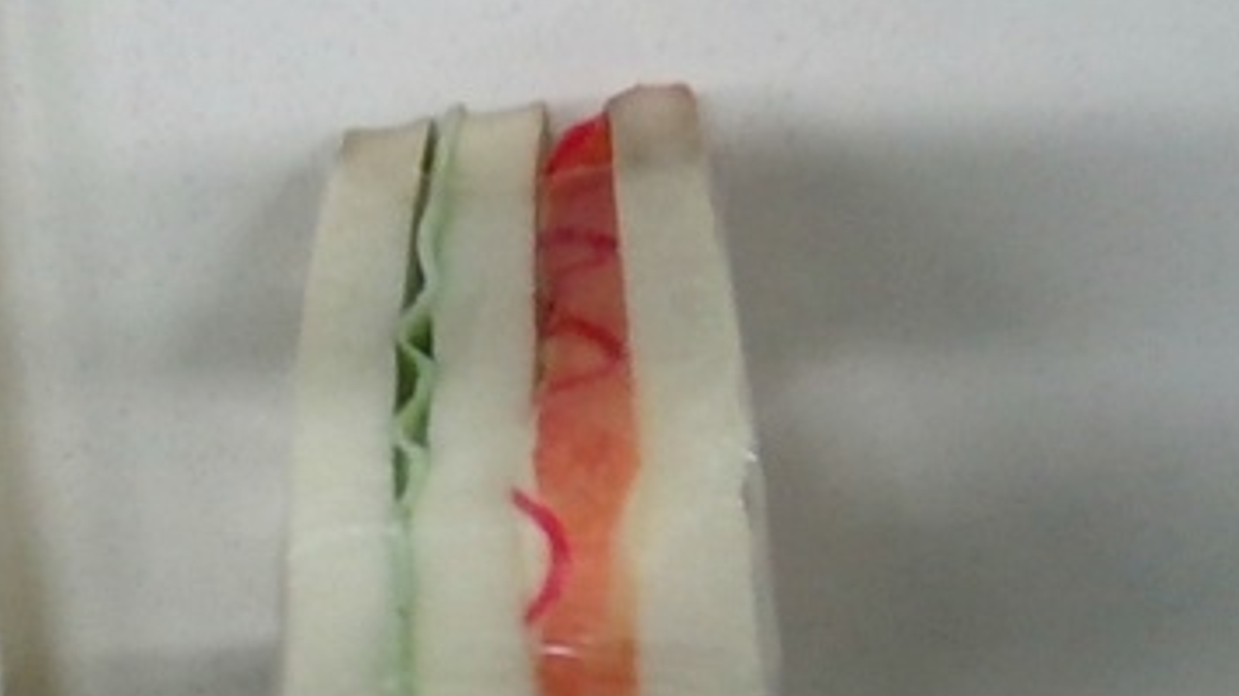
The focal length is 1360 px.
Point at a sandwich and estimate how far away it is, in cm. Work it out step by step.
Pixel: (523, 648)
Endpoints: (285, 631), (775, 631)
Apparent size = 775 - 285 = 490 px
True size ≈ 4.6 cm
Distance = focal length × true size / apparent size = 1360 × 4.6 / 490 = 12.8 cm
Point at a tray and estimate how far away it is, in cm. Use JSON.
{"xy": [1219, 22], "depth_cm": 17.9}
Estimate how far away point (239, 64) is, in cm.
17.7
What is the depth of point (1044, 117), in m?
0.182
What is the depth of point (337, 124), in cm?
18.0
